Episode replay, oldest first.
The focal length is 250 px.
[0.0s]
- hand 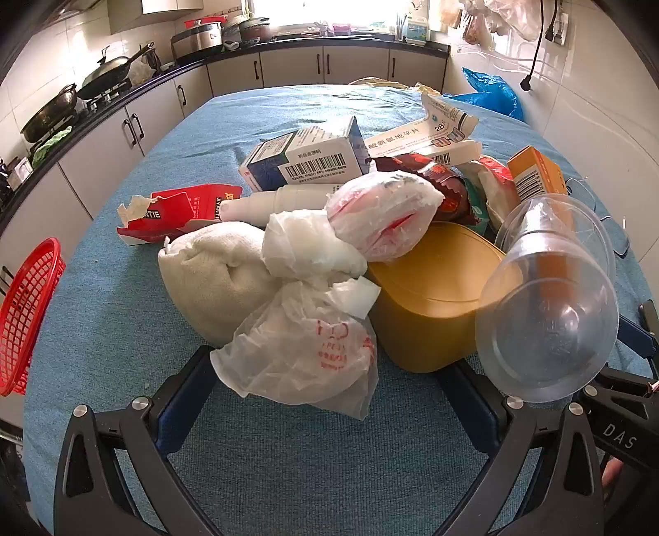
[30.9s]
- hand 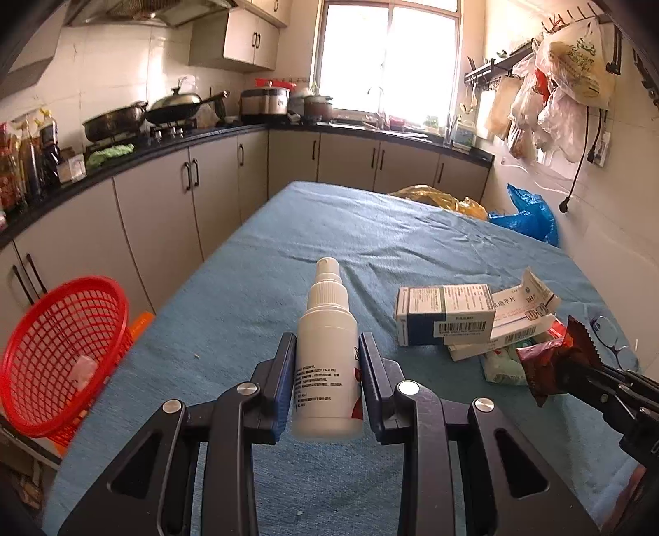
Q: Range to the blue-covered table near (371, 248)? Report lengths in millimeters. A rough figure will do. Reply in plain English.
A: Its depth is about 315 millimeters.
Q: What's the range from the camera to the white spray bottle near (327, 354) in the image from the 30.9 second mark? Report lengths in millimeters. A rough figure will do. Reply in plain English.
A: 100 millimeters.
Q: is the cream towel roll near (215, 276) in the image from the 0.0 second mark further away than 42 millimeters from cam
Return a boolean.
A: True
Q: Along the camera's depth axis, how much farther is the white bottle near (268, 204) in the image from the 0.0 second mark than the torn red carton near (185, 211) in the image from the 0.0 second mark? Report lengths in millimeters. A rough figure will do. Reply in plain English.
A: Something like 23 millimeters.
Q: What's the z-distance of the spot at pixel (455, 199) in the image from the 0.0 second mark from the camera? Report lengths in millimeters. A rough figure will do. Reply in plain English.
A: I'd estimate 106 millimeters.
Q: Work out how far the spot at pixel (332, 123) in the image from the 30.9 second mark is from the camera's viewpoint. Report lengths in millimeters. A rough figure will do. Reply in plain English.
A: The camera is 1639 millimeters from the spot at pixel (332, 123) in the image from the 30.9 second mark.
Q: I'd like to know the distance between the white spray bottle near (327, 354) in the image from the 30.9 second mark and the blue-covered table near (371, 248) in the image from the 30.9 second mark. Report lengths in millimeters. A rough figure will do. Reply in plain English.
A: Around 231 millimeters.
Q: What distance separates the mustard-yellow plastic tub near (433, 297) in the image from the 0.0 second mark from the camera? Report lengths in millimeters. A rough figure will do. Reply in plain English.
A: Maybe 80 millimeters.
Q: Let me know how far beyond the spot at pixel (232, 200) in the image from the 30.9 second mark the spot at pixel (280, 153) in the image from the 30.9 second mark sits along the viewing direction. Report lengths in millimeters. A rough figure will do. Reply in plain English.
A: The spot at pixel (280, 153) in the image from the 30.9 second mark is 228 millimeters farther back.
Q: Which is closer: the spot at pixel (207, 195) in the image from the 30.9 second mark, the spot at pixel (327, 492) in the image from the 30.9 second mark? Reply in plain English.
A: The spot at pixel (327, 492) in the image from the 30.9 second mark is nearer.
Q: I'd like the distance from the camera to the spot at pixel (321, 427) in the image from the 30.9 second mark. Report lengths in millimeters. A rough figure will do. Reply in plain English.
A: I'd estimate 82 millimeters.
